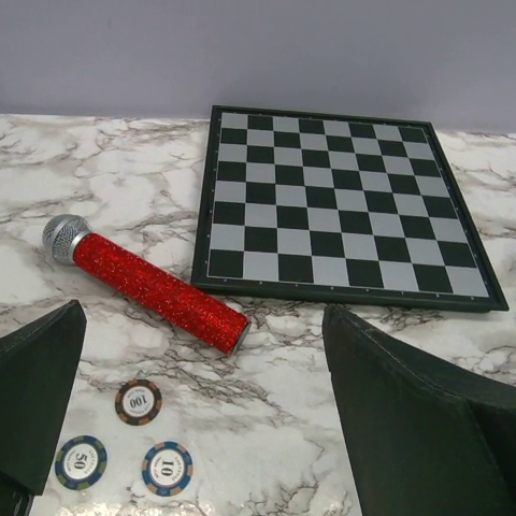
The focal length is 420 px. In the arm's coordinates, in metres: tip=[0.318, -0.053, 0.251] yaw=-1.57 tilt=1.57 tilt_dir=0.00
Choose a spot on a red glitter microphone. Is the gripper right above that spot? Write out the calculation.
Red glitter microphone: pixel (70, 241)
Spot straight below the gripper: (195, 478)
Error right in the image ≈ -0.130 m
Error up in the image ≈ 0.202 m
Image right, in the arm's axes = (cos(yaw), sin(yaw)) = (cos(-1.57), sin(-1.57)) = (0.001, -1.000)
Image up, in the arm's axes = (-sin(yaw), cos(yaw)) = (1.000, 0.001)
Move = error right × image right + error up × image up = -0.130 × (0.001, -1.000) + 0.202 × (1.000, 0.001) = (0.202, 0.130) m
Target = tip + move = (0.318, -0.053) + (0.202, 0.130) = (0.520, 0.077) m
Distance to move = √(0.202² + 0.130²) = 0.240 m
Lined up (within 0.02 m)? 0.240 ≥ 0.02, so no
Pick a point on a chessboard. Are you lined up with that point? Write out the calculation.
Chessboard: pixel (328, 209)
Spot straight below the gripper: (195, 478)
Error right in the image ≈ 0.143 m
Error up in the image ≈ 0.279 m
Image right, in the arm's axes = (cos(yaw), sin(yaw)) = (cos(-1.57), sin(-1.57)) = (0.001, -1.000)
Image up, in the arm's axes = (-sin(yaw), cos(yaw)) = (1.000, 0.001)
Move = error right × image right + error up × image up = 0.143 × (0.001, -1.000) + 0.279 × (1.000, 0.001) = (0.279, -0.143) m
Target = tip + move = (0.318, -0.053) + (0.279, -0.143) = (0.597, -0.196) m
Distance to move = √(0.279² + (-0.143)²) = 0.314 m
Lined up (within 0.02 m)? 0.314 ≥ 0.02, so no
